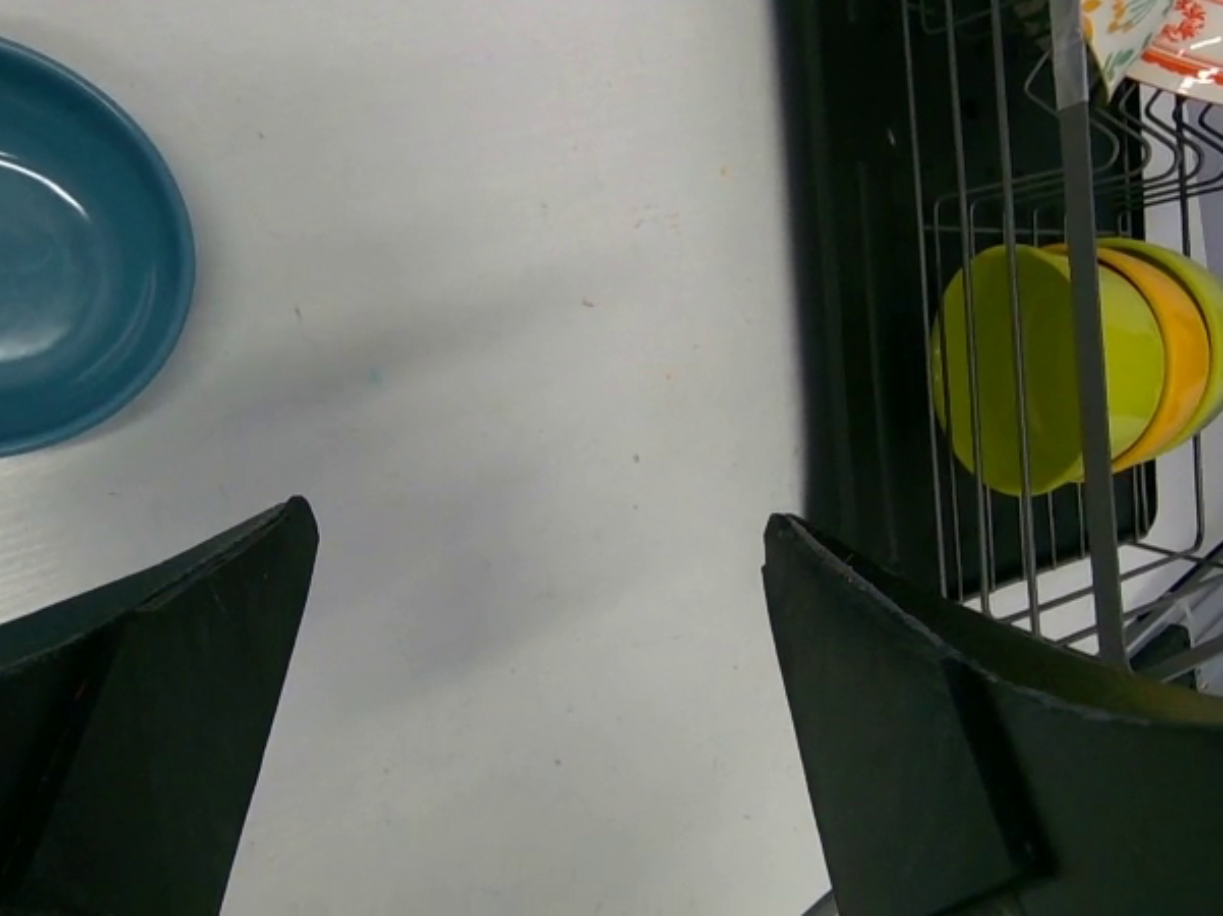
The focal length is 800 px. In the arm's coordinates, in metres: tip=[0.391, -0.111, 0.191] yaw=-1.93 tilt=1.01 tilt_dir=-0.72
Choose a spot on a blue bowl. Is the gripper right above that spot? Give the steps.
Blue bowl: pixel (57, 255)
Going straight down, the gripper lands at: (323, 490)
Offset right in the picture ≈ -0.089 m
Offset up in the picture ≈ 0.075 m
Picture right, in the arm's axes = (cos(yaw), sin(yaw)) = (cos(-1.93), sin(-1.93)) = (-0.352, -0.936)
Picture up, in the arm's axes = (-sin(yaw), cos(yaw)) = (0.936, -0.352)
Move = offset right × picture right + offset up × picture up = -0.089 × (-0.352, -0.936) + 0.075 × (0.936, -0.352) = (0.102, 0.057) m
Goal = tip + move = (0.391, -0.111) + (0.102, 0.057) = (0.493, -0.054) m
Distance to move = √(0.102² + 0.057²) = 0.117 m
Lined up (within 0.02 m)? 0.117 ≥ 0.02, so no
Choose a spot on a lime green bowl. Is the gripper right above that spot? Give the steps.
Lime green bowl: pixel (1134, 347)
Going straight down, the gripper lands at: (323, 490)
Offset right in the picture ≈ 0.280 m
Offset up in the picture ≈ 0.061 m
Picture right, in the arm's axes = (cos(yaw), sin(yaw)) = (cos(-1.93), sin(-1.93)) = (-0.352, -0.936)
Picture up, in the arm's axes = (-sin(yaw), cos(yaw)) = (0.936, -0.352)
Move = offset right × picture right + offset up × picture up = 0.280 × (-0.352, -0.936) + 0.061 × (0.936, -0.352) = (-0.041, -0.284) m
Goal = tip + move = (0.391, -0.111) + (-0.041, -0.284) = (0.350, -0.395) m
Distance to move = √((-0.041)² + (-0.284)²) = 0.287 m
Lined up (within 0.02 m)? 0.287 ≥ 0.02, so no
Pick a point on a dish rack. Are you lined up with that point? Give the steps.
Dish rack: pixel (935, 151)
Going straight down, the gripper lands at: (323, 490)
Offset right in the picture ≈ 0.304 m
Offset up in the picture ≈ 0.180 m
Picture right, in the arm's axes = (cos(yaw), sin(yaw)) = (cos(-1.93), sin(-1.93)) = (-0.352, -0.936)
Picture up, in the arm's axes = (-sin(yaw), cos(yaw)) = (0.936, -0.352)
Move = offset right × picture right + offset up × picture up = 0.304 × (-0.352, -0.936) + 0.180 × (0.936, -0.352) = (0.061, -0.348) m
Goal = tip + move = (0.391, -0.111) + (0.061, -0.348) = (0.452, -0.459) m
Distance to move = √(0.061² + (-0.348)²) = 0.353 m
Lined up (within 0.02 m)? 0.353 ≥ 0.02, so no
